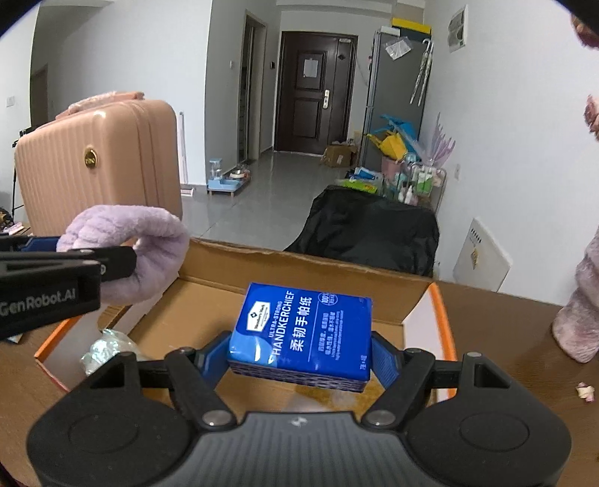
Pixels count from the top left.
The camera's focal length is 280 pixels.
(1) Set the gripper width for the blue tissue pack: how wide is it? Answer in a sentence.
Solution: Edge to edge, the blue tissue pack spans 64 mm.
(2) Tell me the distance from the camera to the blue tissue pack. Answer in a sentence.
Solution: The blue tissue pack sits 127 mm from the camera.
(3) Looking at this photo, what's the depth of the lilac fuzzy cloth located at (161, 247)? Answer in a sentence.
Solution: The distance between the lens and the lilac fuzzy cloth located at (161, 247) is 193 mm.
